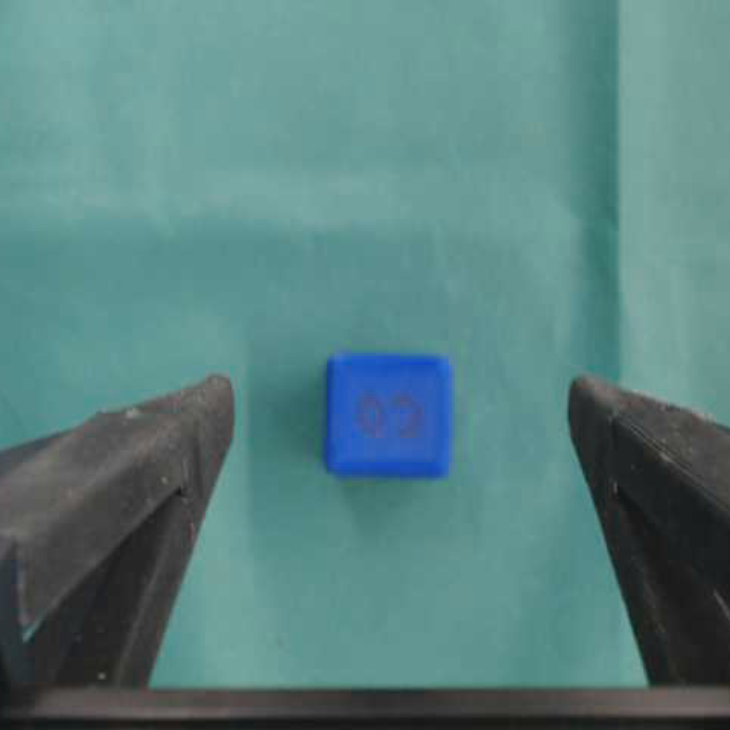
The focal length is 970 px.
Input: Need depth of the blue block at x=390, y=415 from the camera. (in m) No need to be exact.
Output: 0.30
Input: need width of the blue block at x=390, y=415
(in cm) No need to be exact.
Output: 4
